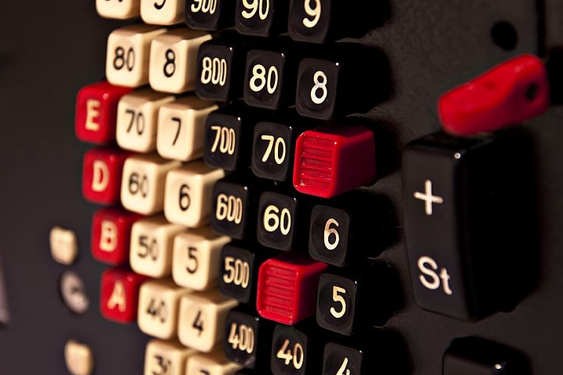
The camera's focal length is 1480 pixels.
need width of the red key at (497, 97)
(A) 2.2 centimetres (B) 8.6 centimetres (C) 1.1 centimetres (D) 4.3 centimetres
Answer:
C
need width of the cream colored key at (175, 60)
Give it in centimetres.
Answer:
1.1 centimetres.
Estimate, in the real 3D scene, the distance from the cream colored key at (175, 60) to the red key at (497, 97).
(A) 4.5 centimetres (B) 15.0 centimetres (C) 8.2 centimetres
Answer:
C
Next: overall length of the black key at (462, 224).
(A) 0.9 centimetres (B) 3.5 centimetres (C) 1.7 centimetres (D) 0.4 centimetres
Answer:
B
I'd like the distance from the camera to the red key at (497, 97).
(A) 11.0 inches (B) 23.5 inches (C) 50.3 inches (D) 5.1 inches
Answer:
A
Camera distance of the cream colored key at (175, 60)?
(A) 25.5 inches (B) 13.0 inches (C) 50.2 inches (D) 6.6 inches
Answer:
B
